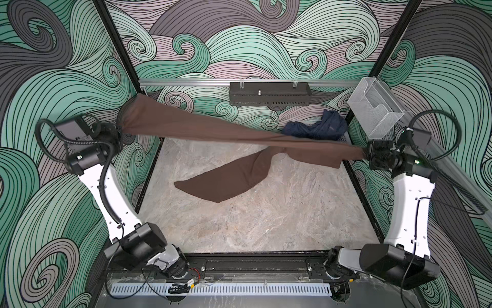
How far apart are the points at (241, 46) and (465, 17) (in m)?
0.75
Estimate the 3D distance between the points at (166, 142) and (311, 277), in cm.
106.9
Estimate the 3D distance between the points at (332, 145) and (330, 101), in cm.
53.2
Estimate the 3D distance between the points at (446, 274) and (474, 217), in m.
0.23
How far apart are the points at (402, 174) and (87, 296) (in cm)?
108.1
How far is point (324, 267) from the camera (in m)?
0.75
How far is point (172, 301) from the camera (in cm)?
68.3
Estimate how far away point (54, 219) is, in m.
0.56
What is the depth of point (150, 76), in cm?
97.6
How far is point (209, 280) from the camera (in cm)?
73.8
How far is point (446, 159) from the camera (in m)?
0.60
